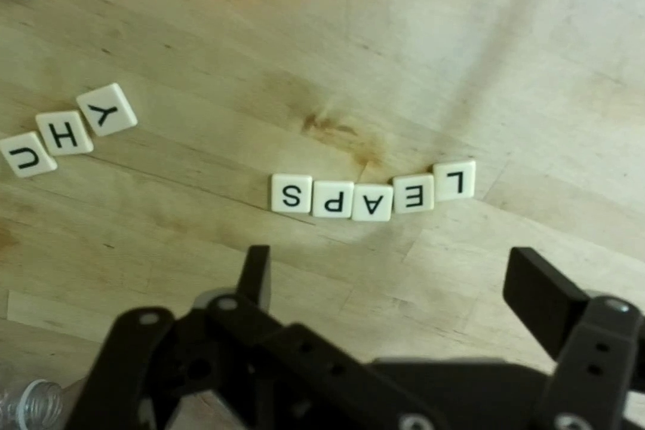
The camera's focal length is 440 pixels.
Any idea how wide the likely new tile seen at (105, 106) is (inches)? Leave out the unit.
0.8
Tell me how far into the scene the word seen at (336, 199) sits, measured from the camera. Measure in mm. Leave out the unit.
207
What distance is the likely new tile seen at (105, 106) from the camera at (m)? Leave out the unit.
0.183
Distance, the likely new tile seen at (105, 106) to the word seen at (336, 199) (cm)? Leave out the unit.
10.8
